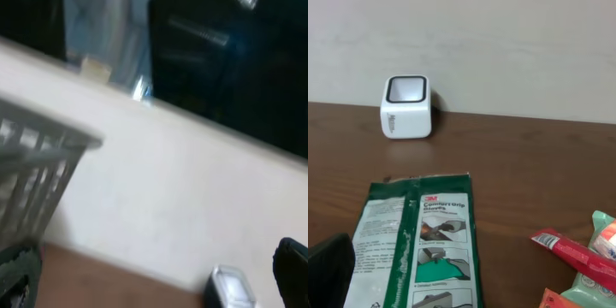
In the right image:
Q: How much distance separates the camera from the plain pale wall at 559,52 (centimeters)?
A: 52.3 cm
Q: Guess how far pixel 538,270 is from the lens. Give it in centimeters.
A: 28.0 cm
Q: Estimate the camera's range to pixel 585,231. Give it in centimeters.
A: 32.2 cm
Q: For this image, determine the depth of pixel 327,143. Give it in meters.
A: 0.528 m
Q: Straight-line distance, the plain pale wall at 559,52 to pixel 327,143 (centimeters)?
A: 47.0 cm
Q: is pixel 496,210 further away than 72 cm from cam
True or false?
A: False
